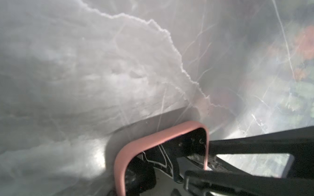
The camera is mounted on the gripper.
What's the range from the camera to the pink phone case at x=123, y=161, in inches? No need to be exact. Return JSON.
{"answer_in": 3}
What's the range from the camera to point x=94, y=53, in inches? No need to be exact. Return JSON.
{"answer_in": 3}
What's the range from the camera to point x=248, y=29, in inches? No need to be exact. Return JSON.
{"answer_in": 6}
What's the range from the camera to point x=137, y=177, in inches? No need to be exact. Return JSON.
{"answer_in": 4}
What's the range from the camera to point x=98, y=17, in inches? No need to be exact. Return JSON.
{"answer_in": 3}
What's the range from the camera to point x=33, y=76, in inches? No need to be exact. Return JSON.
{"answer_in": 2}
